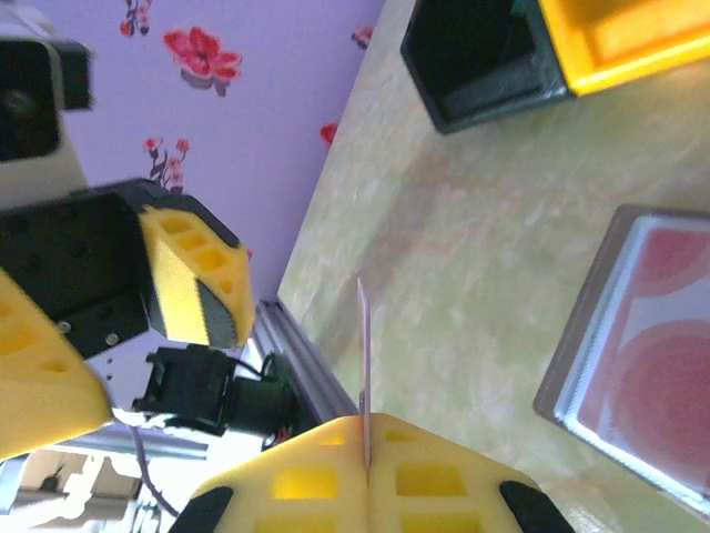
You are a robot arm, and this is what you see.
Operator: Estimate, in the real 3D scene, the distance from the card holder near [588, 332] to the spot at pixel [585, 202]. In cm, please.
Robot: 7.3
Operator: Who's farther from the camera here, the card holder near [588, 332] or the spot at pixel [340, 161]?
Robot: spot at pixel [340, 161]
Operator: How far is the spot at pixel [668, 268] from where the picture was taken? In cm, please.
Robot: 16.3
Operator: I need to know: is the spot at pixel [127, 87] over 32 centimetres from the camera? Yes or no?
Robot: Yes
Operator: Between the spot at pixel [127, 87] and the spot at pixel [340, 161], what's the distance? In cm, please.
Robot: 34.6
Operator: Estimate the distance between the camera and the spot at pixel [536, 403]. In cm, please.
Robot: 19.9
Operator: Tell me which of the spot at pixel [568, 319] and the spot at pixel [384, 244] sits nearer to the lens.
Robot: spot at pixel [568, 319]
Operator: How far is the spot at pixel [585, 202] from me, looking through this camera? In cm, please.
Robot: 22.2
